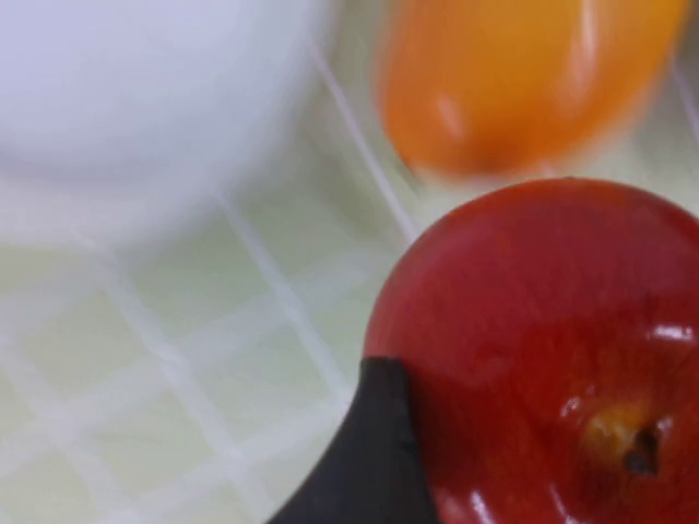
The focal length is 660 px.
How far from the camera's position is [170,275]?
0.765 feet

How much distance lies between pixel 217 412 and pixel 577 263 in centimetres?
18.0

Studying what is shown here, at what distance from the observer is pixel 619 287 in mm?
88

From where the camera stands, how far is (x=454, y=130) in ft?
0.563

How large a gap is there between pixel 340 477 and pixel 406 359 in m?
0.030

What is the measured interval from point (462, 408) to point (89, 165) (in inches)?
6.85

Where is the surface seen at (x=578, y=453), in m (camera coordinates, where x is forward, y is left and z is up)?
(0.087, -0.031, -0.024)

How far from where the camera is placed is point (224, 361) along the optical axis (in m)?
0.239

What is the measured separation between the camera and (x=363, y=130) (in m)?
0.216

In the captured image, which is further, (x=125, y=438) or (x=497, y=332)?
(x=125, y=438)

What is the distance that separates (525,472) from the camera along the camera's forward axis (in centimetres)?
8.8

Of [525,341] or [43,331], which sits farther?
[43,331]

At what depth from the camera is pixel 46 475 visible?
10.03 inches

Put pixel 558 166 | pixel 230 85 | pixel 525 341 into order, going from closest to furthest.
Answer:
pixel 525 341 < pixel 558 166 < pixel 230 85

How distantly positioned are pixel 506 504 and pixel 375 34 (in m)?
0.161

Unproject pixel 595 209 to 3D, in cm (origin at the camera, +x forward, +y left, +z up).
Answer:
(9.5, -3.6, 0.9)

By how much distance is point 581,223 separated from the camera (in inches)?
3.68

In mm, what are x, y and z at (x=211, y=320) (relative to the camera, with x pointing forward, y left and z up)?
(236, 48, -18)

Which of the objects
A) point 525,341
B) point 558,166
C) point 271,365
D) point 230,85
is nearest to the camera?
point 525,341

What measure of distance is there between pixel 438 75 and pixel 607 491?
113mm

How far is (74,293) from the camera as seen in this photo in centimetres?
23.7

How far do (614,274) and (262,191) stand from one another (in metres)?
0.152
